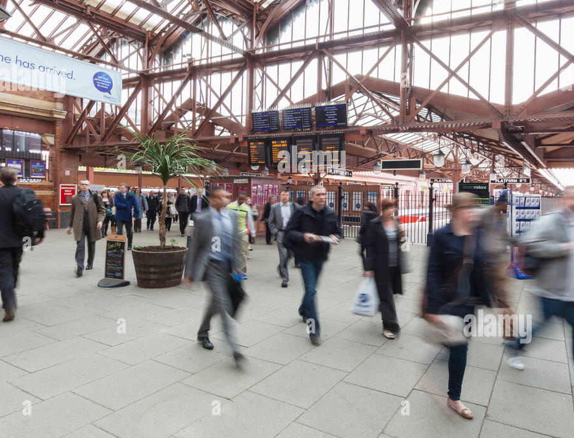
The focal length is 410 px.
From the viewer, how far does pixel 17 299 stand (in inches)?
234

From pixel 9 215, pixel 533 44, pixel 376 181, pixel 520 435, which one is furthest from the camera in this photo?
pixel 376 181

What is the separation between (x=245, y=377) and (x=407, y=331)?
218cm

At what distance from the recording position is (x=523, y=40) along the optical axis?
403 inches

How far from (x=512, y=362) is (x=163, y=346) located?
3.44 metres

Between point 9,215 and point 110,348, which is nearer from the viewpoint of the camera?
point 110,348

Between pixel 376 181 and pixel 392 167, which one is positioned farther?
pixel 376 181

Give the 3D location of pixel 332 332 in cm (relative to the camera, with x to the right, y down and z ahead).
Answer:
(55, 133, 489)

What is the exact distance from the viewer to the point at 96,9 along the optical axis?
49.9 feet

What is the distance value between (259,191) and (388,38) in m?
6.63

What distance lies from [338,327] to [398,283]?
944 mm

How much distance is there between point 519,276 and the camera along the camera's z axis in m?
7.88

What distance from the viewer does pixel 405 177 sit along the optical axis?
31.1 m

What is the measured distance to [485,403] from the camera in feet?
10.4

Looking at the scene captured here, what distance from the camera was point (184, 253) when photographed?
7.26 meters

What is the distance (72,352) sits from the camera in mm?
4223

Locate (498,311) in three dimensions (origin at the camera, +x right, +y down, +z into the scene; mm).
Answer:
(3062, 1329, 5803)

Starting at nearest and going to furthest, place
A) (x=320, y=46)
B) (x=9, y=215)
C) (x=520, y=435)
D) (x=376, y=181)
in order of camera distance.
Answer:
(x=520, y=435) < (x=9, y=215) < (x=320, y=46) < (x=376, y=181)

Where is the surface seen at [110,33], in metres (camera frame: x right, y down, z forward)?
(-7.76, -8.24, 17.98)

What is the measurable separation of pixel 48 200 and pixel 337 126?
12814 mm

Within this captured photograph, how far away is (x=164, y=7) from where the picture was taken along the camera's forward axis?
37.4 feet

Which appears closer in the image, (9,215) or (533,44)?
(9,215)

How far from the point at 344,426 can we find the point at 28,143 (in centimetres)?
1834
